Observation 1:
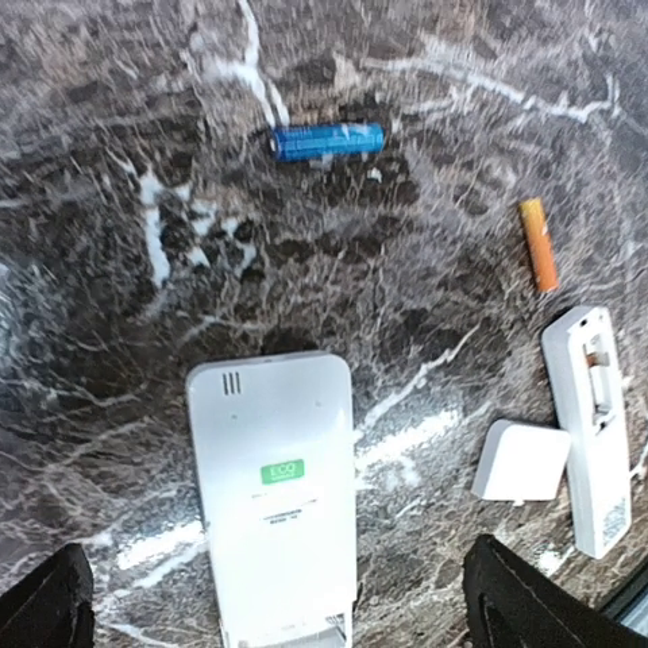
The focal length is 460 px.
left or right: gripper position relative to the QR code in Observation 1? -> left
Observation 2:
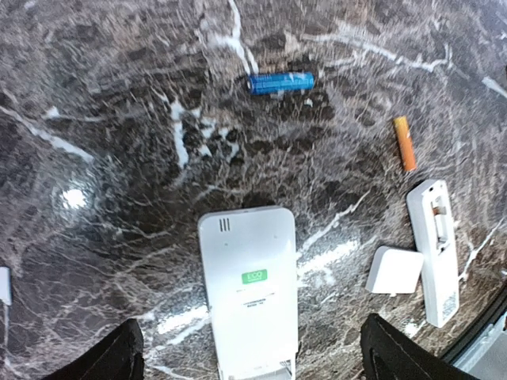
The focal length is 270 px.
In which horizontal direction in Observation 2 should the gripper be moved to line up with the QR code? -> right
